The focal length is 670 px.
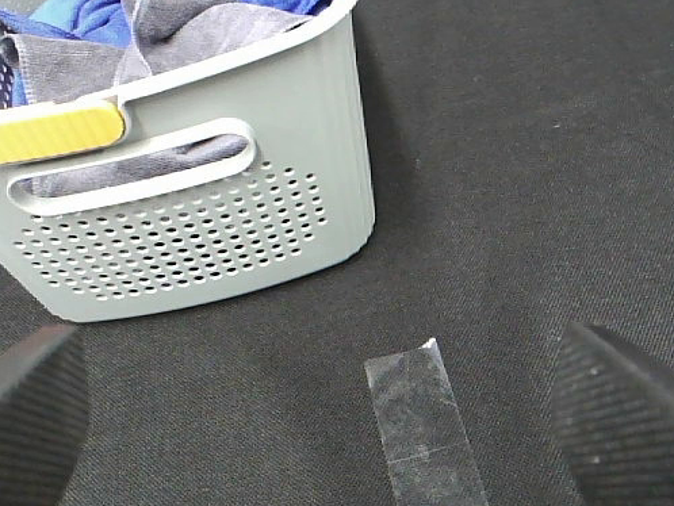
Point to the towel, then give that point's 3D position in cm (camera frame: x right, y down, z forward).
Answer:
(182,15), at (-10.6, -16.2, 44.3)

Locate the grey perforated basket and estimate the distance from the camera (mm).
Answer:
(203, 241), 378 mm

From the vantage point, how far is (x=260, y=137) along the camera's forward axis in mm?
325

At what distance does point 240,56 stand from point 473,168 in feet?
0.782

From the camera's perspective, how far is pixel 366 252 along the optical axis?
1.459ft

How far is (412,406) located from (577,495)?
0.091 metres

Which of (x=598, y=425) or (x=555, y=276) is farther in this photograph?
(x=555, y=276)

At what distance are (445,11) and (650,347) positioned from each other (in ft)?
1.128

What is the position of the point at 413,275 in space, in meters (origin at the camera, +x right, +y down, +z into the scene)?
(0.049, 0.014, 0.429)

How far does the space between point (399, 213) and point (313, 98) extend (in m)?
0.159

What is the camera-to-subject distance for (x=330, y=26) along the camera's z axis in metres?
0.286

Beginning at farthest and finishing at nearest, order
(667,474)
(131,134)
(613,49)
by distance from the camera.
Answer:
(613,49)
(131,134)
(667,474)

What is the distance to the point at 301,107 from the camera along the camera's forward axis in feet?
1.051

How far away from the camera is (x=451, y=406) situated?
1.237ft

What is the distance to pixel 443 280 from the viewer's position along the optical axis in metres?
0.424

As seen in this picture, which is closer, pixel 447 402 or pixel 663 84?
pixel 447 402

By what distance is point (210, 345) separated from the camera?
0.421m

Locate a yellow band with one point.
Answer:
(14, 138)

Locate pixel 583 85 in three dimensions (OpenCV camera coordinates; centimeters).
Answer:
(18.7, -12.7, 50.5)

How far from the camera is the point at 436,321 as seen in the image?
408mm
